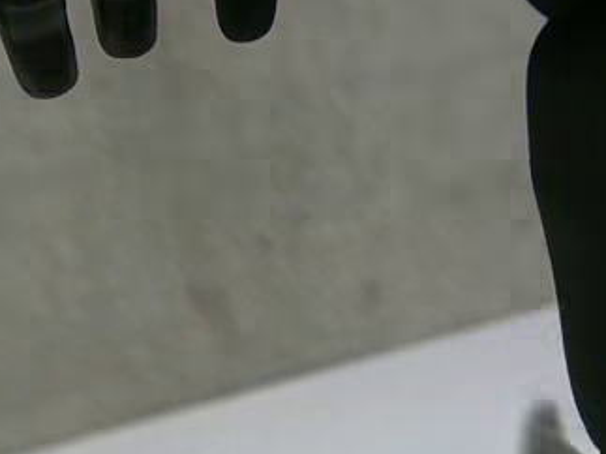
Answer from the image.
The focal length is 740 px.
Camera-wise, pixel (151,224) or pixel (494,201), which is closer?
Pixel (151,224)
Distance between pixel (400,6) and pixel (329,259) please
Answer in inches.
About 10.3 inches
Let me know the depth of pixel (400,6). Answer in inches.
About 30.2 inches
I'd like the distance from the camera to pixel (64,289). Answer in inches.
About 25.9 inches
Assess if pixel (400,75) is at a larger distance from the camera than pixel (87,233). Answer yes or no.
Yes
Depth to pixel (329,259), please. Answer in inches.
About 30.2 inches
